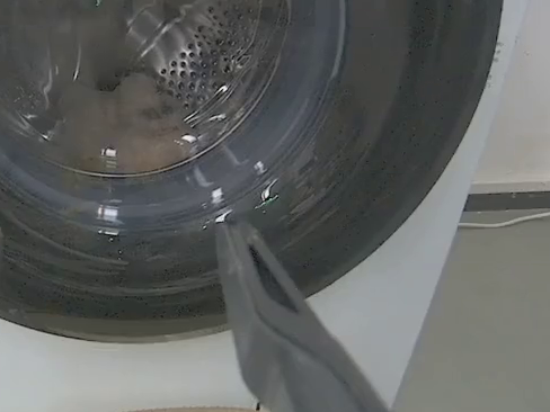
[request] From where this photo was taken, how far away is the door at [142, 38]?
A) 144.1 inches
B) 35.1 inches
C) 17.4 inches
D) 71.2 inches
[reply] C
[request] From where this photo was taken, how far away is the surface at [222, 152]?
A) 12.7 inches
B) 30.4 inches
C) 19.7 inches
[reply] C
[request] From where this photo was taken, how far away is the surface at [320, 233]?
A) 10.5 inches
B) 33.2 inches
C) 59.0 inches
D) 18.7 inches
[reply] D
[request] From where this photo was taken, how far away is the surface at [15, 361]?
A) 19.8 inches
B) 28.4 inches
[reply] A
